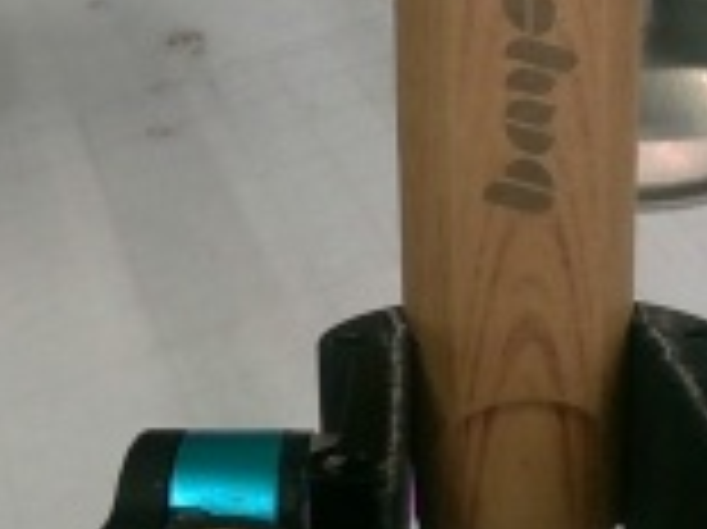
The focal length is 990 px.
<question>Can you tell if the spot at [289, 2] is more than 20 centimetres away from the camera? Reply YES or NO.</question>
<answer>YES.</answer>
<question>Is the camera more than 10 centimetres away from the spot at [20, 348]? Reply YES or NO.</question>
<answer>YES.</answer>
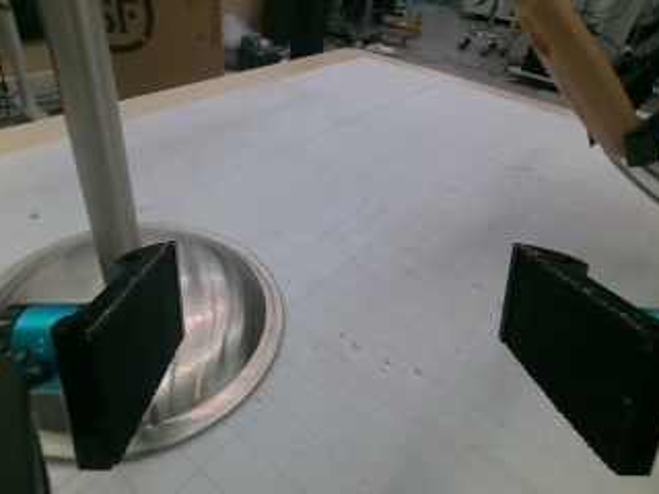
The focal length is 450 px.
<question>Can you tell if the spot at [342, 410] is more than 26 centimetres away from the camera? Reply YES or NO.</question>
<answer>NO.</answer>
<question>Is the camera more than 130 centimetres away from the spot at [443, 68]? Reply YES or NO.</question>
<answer>YES.</answer>
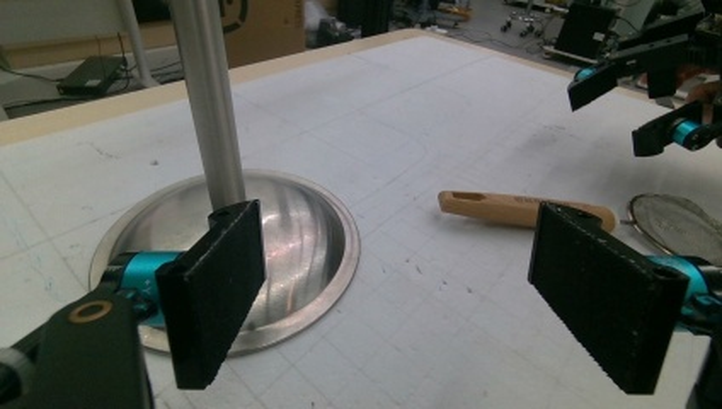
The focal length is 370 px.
<question>Can you tell if the spot at [494, 41] is more than 700 centimetres away from the camera? Reply YES or NO.</question>
<answer>NO.</answer>
<question>Is the camera more than 700 centimetres away from the spot at [567, 16]? Reply YES or NO.</question>
<answer>NO.</answer>
